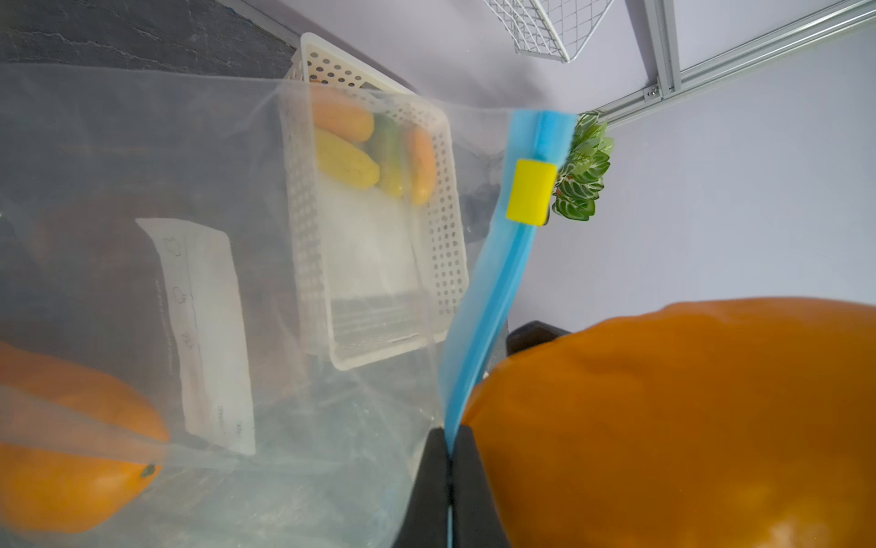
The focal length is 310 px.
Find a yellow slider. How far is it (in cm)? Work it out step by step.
Location: (530, 191)
Endpoints: (512, 188), (550, 196)
Apparent span = sqrt((550 - 512)^2 + (196 - 188)^2) = 39 px
Real span: about 1.3 cm
Distance = focal length * real span / apparent span = 310 * 1.3 / 39 = 10.3 cm
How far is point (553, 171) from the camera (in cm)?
9.6
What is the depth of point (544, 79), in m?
0.57
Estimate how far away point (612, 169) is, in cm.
67.5
